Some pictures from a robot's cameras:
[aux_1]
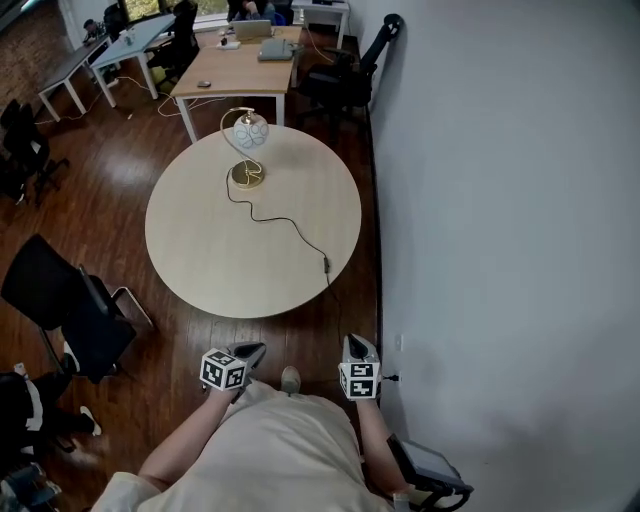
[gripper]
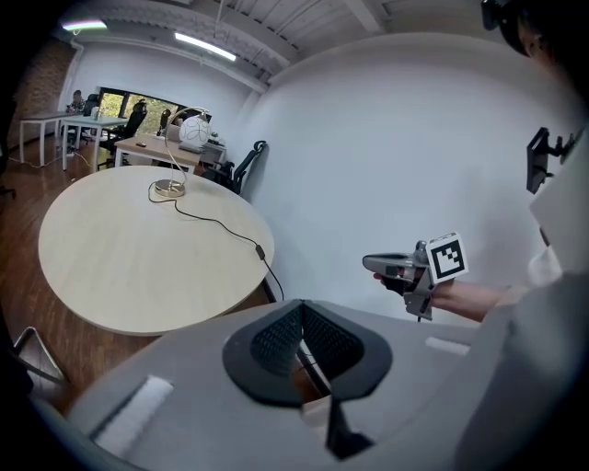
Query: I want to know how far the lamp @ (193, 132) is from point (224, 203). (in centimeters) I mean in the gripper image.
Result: It comes to 38 centimeters.
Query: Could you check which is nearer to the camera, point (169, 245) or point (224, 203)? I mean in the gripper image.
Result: Point (169, 245), I think.
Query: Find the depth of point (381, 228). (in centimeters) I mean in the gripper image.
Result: I'd say 62 centimeters.
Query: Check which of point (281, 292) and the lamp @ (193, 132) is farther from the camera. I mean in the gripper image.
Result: Point (281, 292).
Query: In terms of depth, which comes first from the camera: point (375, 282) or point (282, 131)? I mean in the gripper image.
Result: Pretty sure it's point (375, 282).
